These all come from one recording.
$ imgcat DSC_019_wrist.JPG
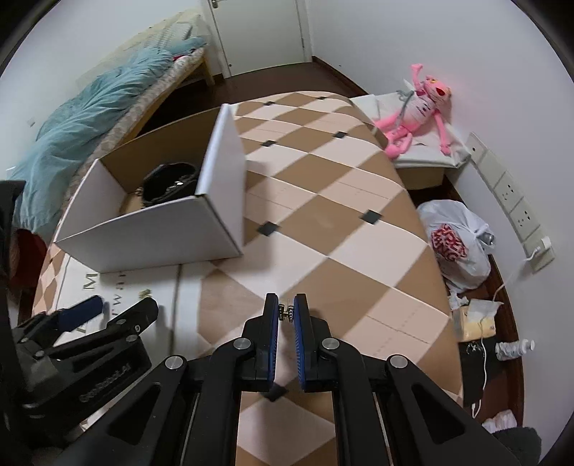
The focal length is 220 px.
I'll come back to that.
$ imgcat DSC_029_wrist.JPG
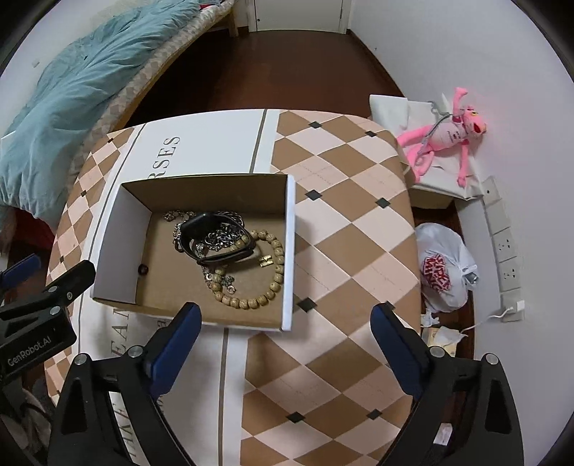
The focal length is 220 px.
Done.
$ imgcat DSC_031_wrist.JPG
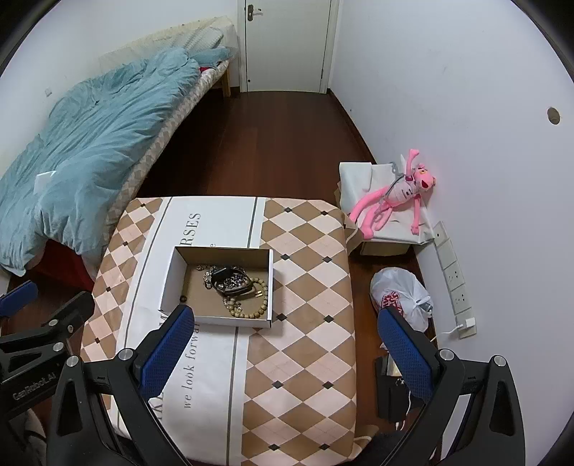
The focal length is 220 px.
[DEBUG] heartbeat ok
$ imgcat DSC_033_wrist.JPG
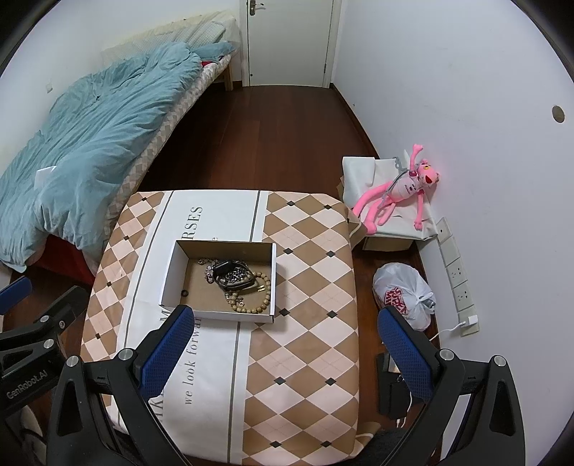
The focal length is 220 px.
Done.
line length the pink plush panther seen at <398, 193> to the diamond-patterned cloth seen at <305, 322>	0.70 meters
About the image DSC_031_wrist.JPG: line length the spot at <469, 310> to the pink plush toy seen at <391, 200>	0.53 meters
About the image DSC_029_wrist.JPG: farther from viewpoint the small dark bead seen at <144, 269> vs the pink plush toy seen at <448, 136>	the pink plush toy
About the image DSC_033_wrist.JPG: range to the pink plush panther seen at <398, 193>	0.80 meters
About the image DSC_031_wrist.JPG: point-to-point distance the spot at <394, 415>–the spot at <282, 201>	0.86 meters
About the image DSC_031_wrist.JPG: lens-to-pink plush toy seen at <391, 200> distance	0.83 meters
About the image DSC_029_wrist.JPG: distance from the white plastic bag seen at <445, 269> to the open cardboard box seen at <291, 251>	0.53 meters
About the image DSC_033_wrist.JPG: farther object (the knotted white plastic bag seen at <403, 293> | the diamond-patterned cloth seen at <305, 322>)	the knotted white plastic bag
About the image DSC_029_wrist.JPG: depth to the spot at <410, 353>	0.07 meters
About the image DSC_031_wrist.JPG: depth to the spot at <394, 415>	0.57 meters
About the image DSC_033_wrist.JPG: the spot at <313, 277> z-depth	0.41 meters
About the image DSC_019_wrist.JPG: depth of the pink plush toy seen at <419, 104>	0.52 meters
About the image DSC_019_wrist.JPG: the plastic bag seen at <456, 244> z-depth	0.41 meters
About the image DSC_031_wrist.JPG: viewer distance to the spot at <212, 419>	0.27 meters
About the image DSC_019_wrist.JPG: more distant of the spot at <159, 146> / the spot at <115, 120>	the spot at <115, 120>
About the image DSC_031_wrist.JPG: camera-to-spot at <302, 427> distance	0.27 meters
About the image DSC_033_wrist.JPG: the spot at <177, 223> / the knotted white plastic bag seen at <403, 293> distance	0.73 meters
